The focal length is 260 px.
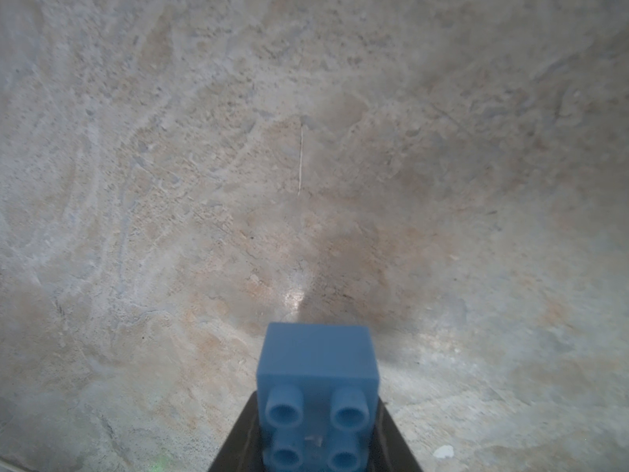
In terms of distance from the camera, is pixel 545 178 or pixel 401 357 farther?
pixel 401 357

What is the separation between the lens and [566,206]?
9.2 centimetres

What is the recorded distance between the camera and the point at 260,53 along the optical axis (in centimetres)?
10.3

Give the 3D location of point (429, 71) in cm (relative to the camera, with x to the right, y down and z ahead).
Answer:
(3.9, -5.2, 9.3)

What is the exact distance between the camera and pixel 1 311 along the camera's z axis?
0.163m

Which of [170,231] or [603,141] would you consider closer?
[603,141]

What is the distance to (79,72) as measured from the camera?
12.0 cm

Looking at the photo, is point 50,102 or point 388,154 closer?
point 388,154

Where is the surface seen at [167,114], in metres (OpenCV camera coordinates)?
(-0.063, -0.048, 0.115)

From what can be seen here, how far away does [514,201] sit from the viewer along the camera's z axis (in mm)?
95

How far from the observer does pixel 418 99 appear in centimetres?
9.5

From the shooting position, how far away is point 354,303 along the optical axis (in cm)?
11.4

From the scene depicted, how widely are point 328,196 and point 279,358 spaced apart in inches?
2.35

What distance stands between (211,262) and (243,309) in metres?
0.026

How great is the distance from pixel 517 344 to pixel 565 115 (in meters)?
0.078

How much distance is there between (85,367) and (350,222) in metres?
0.181

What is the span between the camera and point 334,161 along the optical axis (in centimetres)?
10.5

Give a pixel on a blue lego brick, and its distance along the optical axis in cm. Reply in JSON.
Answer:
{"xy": [317, 367], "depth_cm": 7.4}
